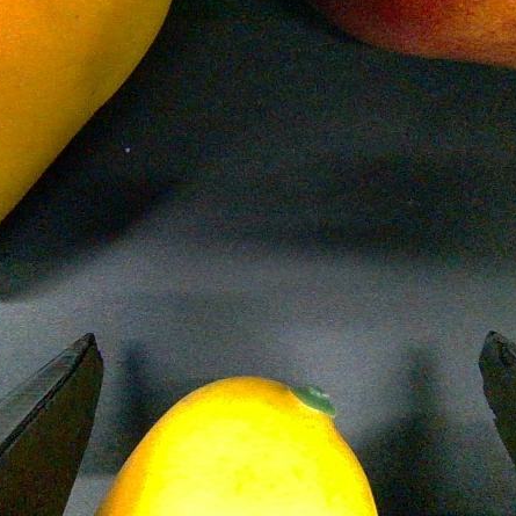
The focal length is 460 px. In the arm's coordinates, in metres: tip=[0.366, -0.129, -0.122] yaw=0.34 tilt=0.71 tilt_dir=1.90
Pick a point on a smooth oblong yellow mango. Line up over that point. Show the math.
Smooth oblong yellow mango: at (242, 458)
Going straight down, the gripper lands at: (272, 344)
Offset right in the image ≈ -0.008 m
Offset up in the image ≈ -0.017 m
Image right, in the arm's axes = (cos(yaw), sin(yaw)) = (cos(0.34), sin(0.34)) = (0.943, 0.333)
Image up, in the arm's axes = (-sin(yaw), cos(yaw)) = (-0.333, 0.943)
Move = offset right × image right + offset up × image up = -0.008 × (0.943, 0.333) + (-0.017) × (-0.333, 0.943) = (-0.002, -0.019) m
Target = tip + move = (0.366, -0.129) + (-0.002, -0.019) = (0.364, -0.148) m
Length of the move = √((-0.002)² + (-0.019)²) = 0.019 m
Lined up before moving (within 0.02 m)? 0.019 < 0.02, so yes
